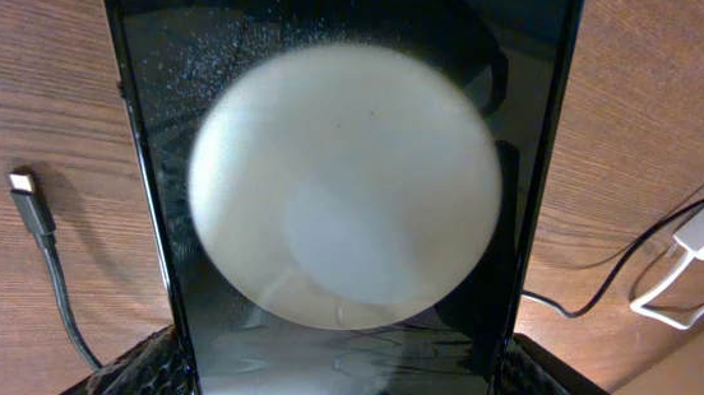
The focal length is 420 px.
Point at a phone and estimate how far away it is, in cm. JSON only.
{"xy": [394, 377], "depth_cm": 9.2}
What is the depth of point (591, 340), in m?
0.511
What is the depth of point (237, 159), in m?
0.069
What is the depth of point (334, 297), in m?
0.080
